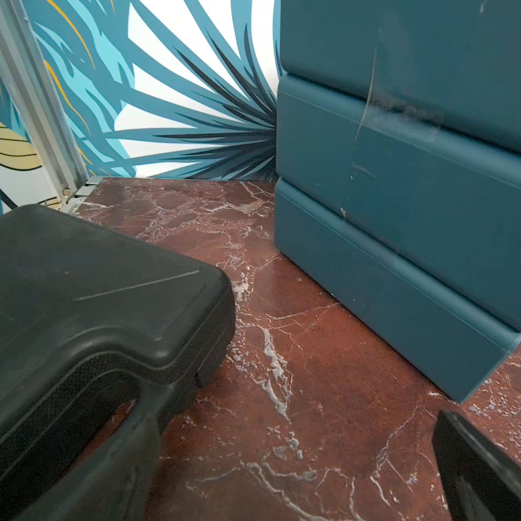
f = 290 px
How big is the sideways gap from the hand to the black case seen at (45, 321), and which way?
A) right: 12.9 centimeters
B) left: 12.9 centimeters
B)
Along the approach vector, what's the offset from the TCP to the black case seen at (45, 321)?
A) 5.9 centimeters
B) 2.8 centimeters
A)
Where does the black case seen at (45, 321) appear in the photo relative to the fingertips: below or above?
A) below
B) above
B)
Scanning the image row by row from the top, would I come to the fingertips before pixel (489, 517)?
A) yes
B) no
A)
